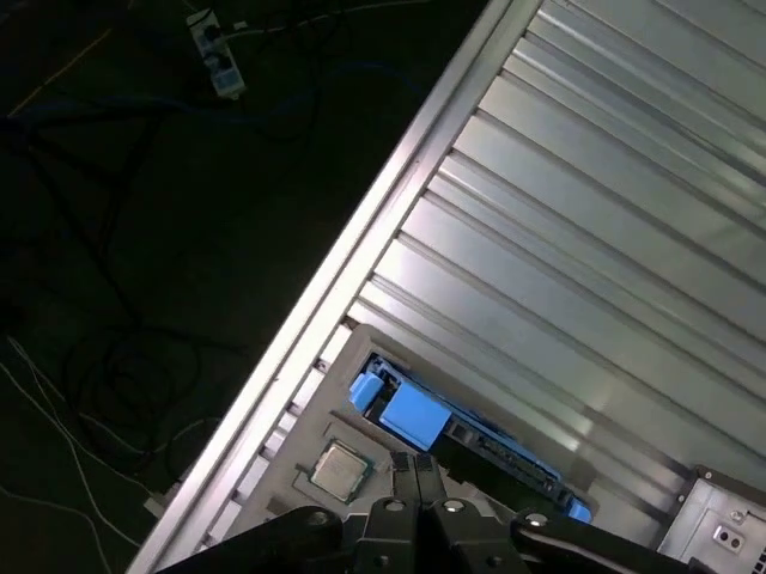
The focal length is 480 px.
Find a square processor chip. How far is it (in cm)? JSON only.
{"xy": [338, 470], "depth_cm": 34.4}
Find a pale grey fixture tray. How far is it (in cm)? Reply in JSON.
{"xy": [305, 423], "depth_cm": 35.8}
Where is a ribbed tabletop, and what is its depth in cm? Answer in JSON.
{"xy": [575, 215], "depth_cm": 38.0}
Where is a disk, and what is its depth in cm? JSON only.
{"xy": [419, 419], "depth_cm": 21.1}
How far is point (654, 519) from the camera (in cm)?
36.7
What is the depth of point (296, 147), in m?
1.22
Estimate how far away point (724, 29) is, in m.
0.39
